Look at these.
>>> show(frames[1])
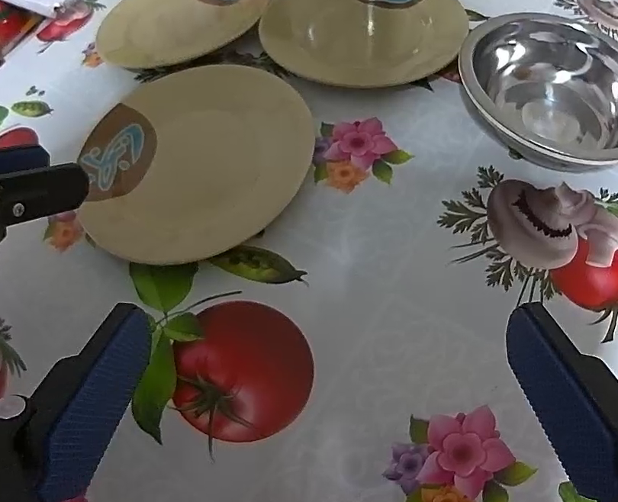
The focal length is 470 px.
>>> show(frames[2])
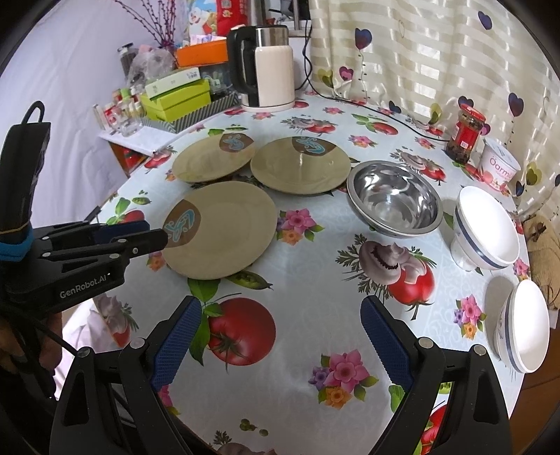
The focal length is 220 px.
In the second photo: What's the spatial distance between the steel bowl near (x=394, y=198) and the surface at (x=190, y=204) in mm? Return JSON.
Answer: {"value_mm": 285}
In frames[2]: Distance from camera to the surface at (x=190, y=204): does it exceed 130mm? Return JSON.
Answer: {"value": true}
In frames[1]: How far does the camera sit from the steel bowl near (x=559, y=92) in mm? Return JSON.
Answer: {"value_mm": 264}
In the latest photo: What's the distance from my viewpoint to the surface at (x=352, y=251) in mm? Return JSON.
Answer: {"value_mm": 232}
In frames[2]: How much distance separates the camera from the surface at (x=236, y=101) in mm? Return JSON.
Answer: {"value_mm": 542}
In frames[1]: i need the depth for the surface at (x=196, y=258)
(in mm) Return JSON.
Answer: {"value_mm": 225}
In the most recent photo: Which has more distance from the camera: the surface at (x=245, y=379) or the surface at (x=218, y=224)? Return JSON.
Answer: {"value": "surface at (x=218, y=224)"}
